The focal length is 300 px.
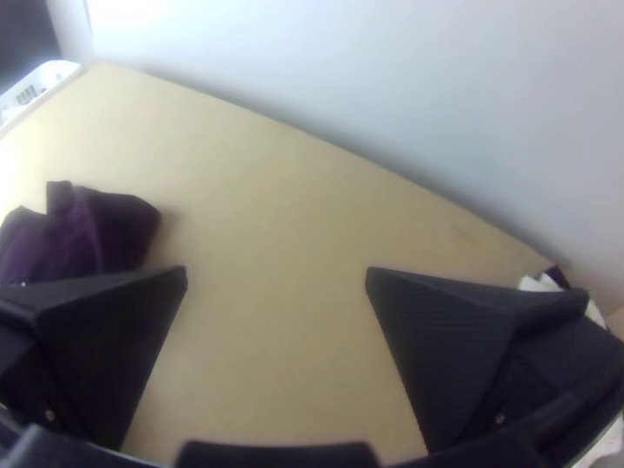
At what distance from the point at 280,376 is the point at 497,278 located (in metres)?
0.290

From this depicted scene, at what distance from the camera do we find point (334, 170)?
15.58 inches

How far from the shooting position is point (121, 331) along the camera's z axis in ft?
0.207

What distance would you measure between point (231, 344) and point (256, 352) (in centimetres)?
2.5

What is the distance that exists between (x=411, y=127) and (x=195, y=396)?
462 mm

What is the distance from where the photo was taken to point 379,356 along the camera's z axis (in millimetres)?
277

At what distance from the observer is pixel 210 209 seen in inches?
13.51

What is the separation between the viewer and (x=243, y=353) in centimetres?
26.5

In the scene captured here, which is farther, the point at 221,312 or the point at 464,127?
the point at 464,127

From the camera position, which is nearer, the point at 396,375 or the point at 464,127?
the point at 396,375

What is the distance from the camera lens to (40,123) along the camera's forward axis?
40.0cm

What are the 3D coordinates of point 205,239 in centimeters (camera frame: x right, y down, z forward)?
(-11.9, 0.8, 32.2)

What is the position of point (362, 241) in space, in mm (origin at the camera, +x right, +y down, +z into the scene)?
(59, 9, 344)

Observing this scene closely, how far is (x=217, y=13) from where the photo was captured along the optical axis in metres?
0.423

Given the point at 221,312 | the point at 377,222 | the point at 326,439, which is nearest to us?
the point at 326,439

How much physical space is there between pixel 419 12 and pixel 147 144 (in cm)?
43.7

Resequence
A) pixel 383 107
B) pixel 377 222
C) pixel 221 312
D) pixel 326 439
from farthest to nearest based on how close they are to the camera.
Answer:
pixel 383 107, pixel 377 222, pixel 221 312, pixel 326 439

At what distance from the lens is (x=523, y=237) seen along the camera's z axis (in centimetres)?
45.9

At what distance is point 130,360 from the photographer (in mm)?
66

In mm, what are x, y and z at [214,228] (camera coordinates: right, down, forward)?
(-112, -5, 331)

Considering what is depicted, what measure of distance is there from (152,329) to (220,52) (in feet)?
1.951

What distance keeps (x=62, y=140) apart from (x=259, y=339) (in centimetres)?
48.9
